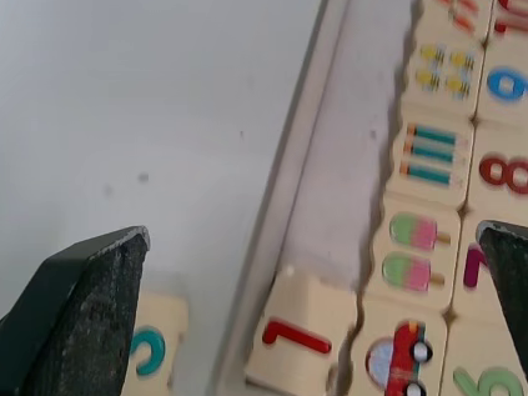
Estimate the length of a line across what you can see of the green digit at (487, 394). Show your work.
Actual span ≈ 1.8 cm
Opposite edges: (464, 394), (523, 394)
Span in pixels = 523 − 464 = 59 px
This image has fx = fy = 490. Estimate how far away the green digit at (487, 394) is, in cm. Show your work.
Depth = focal length × actual span / span in pixels = 490 × 1.8 / 59 = 14.9 cm
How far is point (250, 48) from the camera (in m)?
0.20
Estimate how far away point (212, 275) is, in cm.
16.3
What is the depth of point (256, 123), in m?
0.18
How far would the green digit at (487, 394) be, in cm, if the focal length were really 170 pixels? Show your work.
Depth = focal length × actual span / span in pixels = 170 × 1.8 / 59 = 5.2 cm
